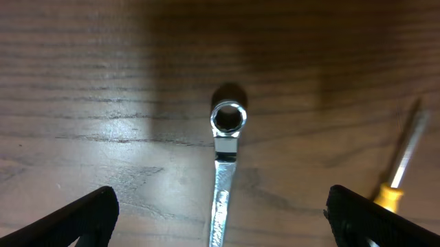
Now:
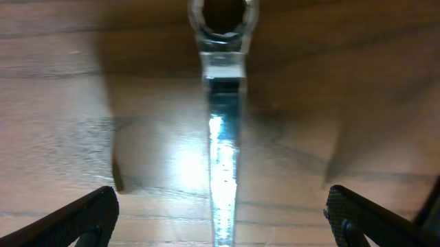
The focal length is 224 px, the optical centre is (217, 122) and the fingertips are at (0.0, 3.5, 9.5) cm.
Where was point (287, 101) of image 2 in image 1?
[261, 163]
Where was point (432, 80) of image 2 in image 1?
[350, 155]
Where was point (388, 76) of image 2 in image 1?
[323, 151]
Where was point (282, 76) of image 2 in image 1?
[259, 149]
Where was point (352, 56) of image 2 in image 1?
[301, 139]
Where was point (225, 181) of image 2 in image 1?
[220, 213]
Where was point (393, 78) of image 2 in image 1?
[326, 152]
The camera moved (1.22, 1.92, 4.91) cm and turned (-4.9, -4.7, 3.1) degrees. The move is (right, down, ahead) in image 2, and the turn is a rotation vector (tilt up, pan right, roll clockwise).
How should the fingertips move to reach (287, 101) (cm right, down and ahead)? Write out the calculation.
In image 1: (261, 163)
Lens distortion: small
Without the rotation = (261, 163) rotated by (4.9, 4.7, -3.1) degrees = (281, 141)
Disparity in y = 141 - 101 = 40 px
Pixels from centre = 141 - 122 = 19 px
Depth = (focal length * move down - pixels from centre * move ahead) / disparity = (224 * 1.92 - 19 * 4.91) / 40 = (430.08 - 93.29) / 40 = 336.79 / 40 = 8.4 cm
Right of the camera = (x - centre x) * depth / focal length = (287 - 217) * 8.4 / 224 = 2.6 cm
Down from the camera = (y - centre y) * depth / focal length = (101 - 122) * 8.4 / 224 = -0.8 cm
Offset = (right, down, depth) - fingertips = (2.6, -0.8, 8.4) - (0.0, 3.5, 9.5) = (2.6, -4.3, -1.1) cm
Would closing now pinch that exact spot? no
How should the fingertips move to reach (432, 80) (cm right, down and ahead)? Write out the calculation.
In image 1: (350, 155)
Lens distortion: small
Without the rotation = (350, 155) rotated by (4.9, 4.7, -3.1) degrees = (376, 129)
Disparity in x = 376 - 432 = -56 px
Pixels from centre = 376 - 217 = 159 px
Depth = (focal length * move right - pixels from centre * move ahead) / disparity = (224 * 1.22 - 159 * 4.91) / (-56) = (273.28 - 780.69) / (-56) = -507.41 / (-56) = 9.1 cm
Right of the camera = (x - centre x) * depth / focal length = (432 - 217) * 9.1 / 224 = 8.7 cm
Down from the camera = (y - centre y) * depth / focal length = (80 - 122) * 9.1 / 224 = -1.7 cm
Offset = (right, down, depth) - fingertips = (8.7, -1.7, 9.1) - (0.0, 3.5, 9.5) = (8.7, -5.2, -0.4) cm
Would closing now pinch that exact spot? no
